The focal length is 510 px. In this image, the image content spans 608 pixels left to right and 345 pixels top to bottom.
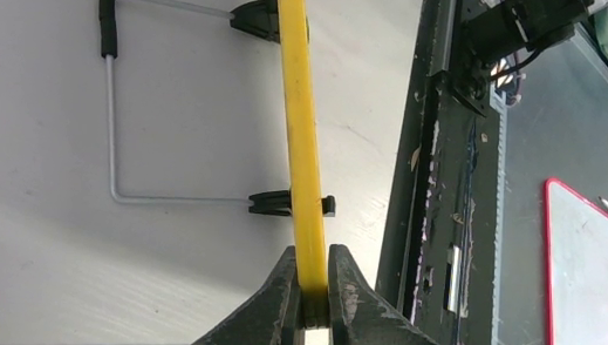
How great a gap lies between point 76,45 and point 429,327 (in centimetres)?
36.4

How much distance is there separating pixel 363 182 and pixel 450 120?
0.571 ft

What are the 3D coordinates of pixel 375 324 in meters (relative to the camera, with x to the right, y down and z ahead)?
(0.012, 0.026, 0.087)

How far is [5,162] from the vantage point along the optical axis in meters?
0.28

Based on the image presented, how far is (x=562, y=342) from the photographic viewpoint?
57.2 cm

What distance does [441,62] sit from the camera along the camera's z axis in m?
0.59

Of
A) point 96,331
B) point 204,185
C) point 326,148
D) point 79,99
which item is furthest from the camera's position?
point 326,148

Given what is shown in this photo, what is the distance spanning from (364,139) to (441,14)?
0.25m

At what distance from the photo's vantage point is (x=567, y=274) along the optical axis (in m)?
0.62

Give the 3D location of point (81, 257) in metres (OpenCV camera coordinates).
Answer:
(-0.127, 0.049, 0.293)

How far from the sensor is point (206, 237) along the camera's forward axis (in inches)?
13.58

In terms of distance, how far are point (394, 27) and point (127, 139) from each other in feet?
1.14

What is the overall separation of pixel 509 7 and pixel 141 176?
464 mm

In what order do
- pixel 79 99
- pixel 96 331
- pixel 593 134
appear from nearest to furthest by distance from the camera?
pixel 96 331, pixel 79 99, pixel 593 134

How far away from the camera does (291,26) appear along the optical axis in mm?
122

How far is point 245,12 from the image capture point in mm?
412

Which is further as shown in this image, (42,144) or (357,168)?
(357,168)

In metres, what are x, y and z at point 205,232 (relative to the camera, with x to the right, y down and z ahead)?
(-0.066, 0.041, 0.345)

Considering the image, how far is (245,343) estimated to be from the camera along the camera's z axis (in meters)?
0.08

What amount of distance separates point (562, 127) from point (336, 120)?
47.3cm

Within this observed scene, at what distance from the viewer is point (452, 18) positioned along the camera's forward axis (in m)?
0.63

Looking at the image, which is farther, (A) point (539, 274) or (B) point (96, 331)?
(A) point (539, 274)

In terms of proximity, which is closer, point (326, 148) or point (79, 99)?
point (79, 99)
